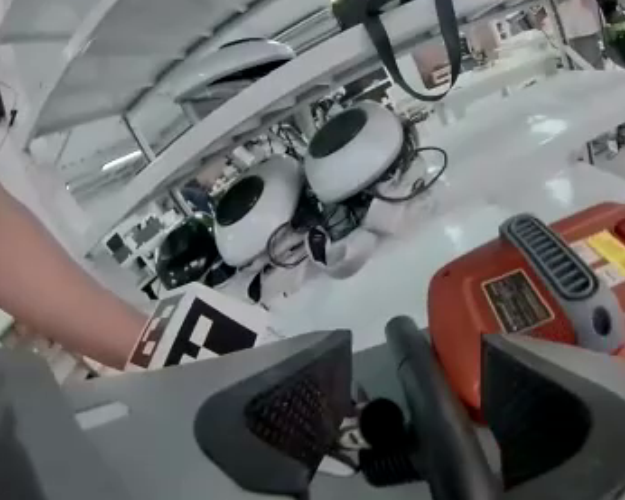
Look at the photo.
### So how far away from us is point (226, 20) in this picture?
93.2 cm

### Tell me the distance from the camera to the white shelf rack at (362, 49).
41.7 cm

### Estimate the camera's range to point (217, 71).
72.8 cm

